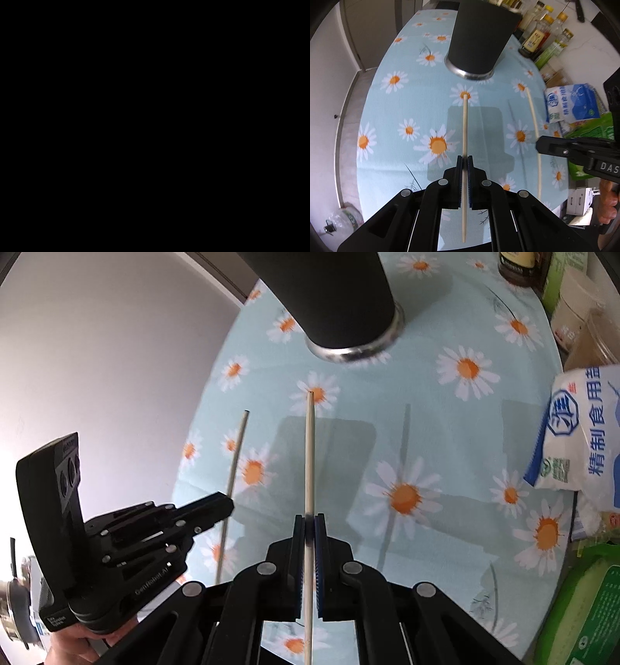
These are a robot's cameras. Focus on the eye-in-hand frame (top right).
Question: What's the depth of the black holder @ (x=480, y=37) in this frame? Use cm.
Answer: 14.6

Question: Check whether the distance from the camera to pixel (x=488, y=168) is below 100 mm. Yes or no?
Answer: no

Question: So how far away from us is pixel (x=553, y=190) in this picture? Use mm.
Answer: 198

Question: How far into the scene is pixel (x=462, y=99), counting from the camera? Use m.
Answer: 0.215

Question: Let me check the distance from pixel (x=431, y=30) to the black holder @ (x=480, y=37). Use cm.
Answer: 26.3

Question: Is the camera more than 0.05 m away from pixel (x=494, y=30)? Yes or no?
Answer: yes

